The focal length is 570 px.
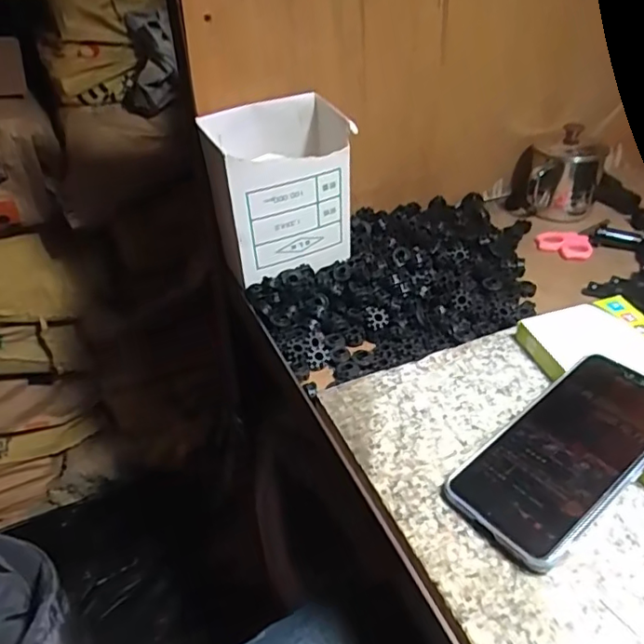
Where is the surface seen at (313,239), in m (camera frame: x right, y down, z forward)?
(-0.008, -0.079, 0.549)

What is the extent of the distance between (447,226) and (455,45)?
0.18 m

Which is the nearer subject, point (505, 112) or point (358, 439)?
point (358, 439)

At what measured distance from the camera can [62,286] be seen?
968mm

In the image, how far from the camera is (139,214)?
3.043 ft

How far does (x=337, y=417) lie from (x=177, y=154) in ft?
1.96

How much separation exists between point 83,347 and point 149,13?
0.56 m

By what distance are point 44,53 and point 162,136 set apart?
19.6cm

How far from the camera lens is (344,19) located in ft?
1.72

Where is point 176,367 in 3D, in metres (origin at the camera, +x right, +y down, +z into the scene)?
(-0.290, 0.090, 1.146)

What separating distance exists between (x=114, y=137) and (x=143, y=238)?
16.9 centimetres

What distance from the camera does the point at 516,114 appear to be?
0.64 m

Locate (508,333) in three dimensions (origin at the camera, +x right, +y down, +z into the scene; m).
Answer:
(0.158, 0.010, 0.486)

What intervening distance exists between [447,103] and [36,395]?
3.054 ft

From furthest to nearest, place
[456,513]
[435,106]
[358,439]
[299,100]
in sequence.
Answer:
[435,106] > [299,100] > [358,439] > [456,513]

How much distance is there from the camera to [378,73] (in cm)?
56.9

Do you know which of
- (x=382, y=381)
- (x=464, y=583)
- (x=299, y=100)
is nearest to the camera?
(x=464, y=583)

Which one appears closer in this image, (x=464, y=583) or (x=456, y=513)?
(x=464, y=583)

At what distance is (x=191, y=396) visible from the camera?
1212 millimetres

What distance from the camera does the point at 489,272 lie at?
0.57 metres

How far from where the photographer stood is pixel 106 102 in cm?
89.8

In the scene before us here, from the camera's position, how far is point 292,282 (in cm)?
52.0
